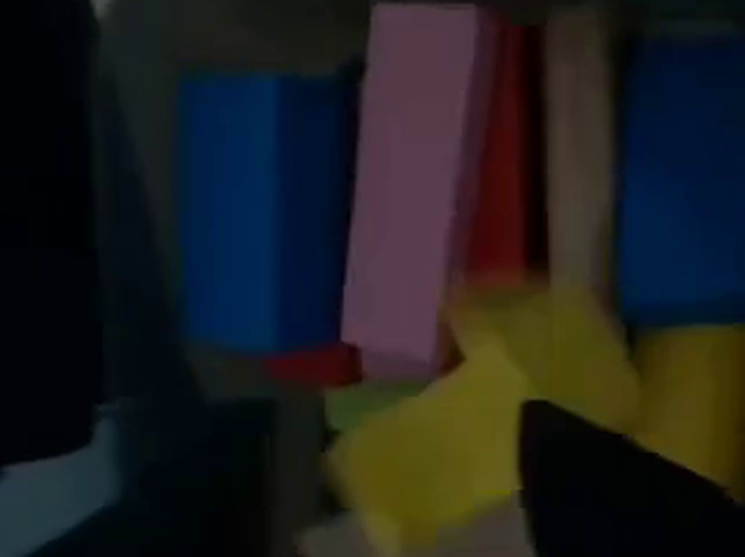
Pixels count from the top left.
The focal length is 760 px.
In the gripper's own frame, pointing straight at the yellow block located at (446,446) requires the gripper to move down.
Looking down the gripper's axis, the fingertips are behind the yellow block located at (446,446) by 4 cm.
